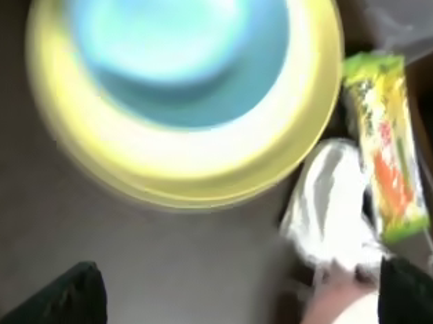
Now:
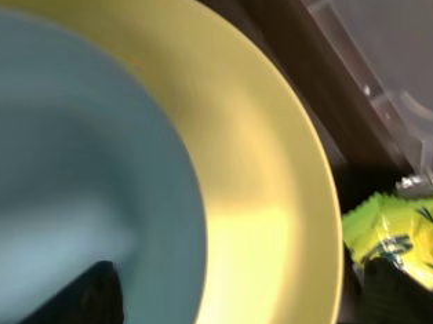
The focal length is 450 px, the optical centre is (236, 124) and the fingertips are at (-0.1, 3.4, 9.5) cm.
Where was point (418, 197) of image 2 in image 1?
[382, 57]
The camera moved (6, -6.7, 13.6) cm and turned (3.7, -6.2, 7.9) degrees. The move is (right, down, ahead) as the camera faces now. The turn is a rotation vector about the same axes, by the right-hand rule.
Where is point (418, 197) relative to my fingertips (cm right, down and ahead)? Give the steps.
Same point in image 1: (382, 57)
Lens distortion: small
Without the rotation = (382, 57) rotated by (-3.7, 6.2, -7.9) degrees = (427, 61)
Shift in y = 61 - 197 = -136 px
Pixels from centre = 61 - 124 = -63 px
Depth = (focal length * move down - pixels from centre * move ahead) / shift = (450 * (-6.7) - (-63) * 13.6) / (-136) = (-3015 - (-856.8)) / (-136) = -2158.2 / (-136) = 15.9 cm
Right of the camera = (x - centre x) * depth / focal length = (418 - 236) * 15.9 / 450 = 6.4 cm
Down from the camera = (y - centre y) * depth / focal length = (197 - 124) * 15.9 / 450 = 2.6 cm
Offset = (right, down, depth) - fingertips = (6.4, 2.6, 15.9) - (-0.1, 3.4, 9.5) = (6.5, -0.8, 6.4) cm
If I closed now, would that point be between the fingertips? no
